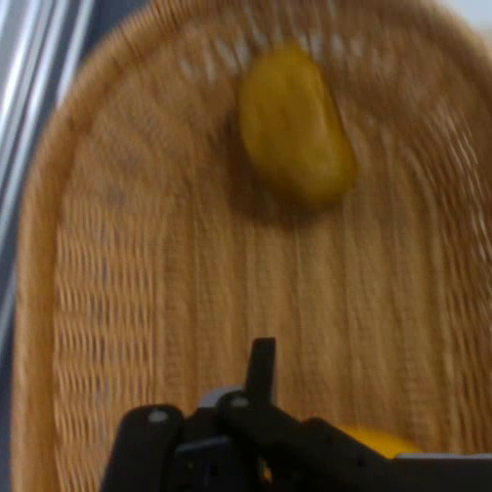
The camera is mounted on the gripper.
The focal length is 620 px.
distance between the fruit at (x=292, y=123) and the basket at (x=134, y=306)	14.0 cm
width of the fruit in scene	5.3 cm
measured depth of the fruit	31.7 cm
